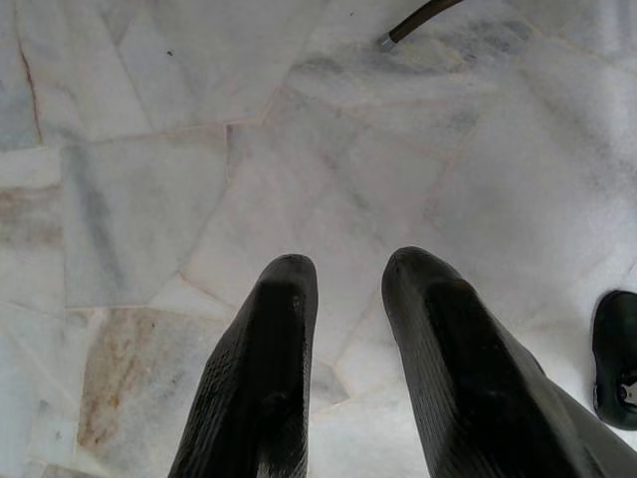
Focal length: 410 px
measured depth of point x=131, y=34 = 83.0 cm
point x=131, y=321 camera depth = 78.3 cm
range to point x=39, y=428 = 81.9 cm
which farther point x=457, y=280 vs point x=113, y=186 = point x=113, y=186
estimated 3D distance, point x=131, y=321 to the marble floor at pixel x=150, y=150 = 33.8 cm
